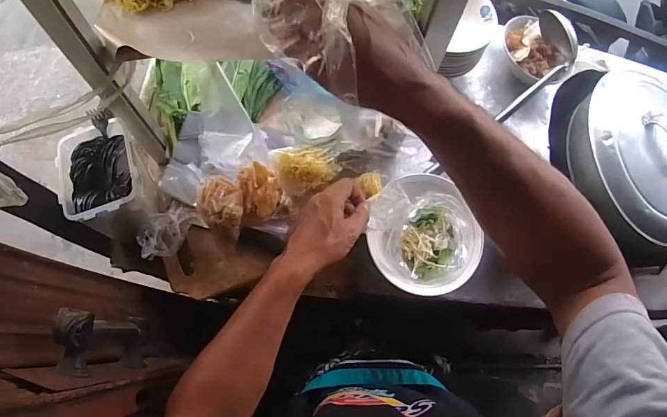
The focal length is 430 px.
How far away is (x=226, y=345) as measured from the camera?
43.4 cm

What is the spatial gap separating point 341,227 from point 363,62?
25.3cm

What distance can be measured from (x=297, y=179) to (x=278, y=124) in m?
0.101

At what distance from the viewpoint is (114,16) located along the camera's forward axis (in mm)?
411

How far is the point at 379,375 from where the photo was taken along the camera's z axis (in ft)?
2.029

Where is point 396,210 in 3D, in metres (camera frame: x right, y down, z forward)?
(0.081, 0.003, 0.550)

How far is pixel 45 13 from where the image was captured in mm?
292

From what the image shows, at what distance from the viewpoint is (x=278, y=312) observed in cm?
46.1

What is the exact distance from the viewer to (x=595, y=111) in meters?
0.633

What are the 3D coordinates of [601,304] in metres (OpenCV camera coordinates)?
(0.204, 0.072, 0.273)

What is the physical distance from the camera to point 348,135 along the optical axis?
653mm

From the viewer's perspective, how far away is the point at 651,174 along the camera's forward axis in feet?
1.937

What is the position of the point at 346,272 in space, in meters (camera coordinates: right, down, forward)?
(0.020, 0.093, 0.628)

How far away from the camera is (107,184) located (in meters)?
0.486
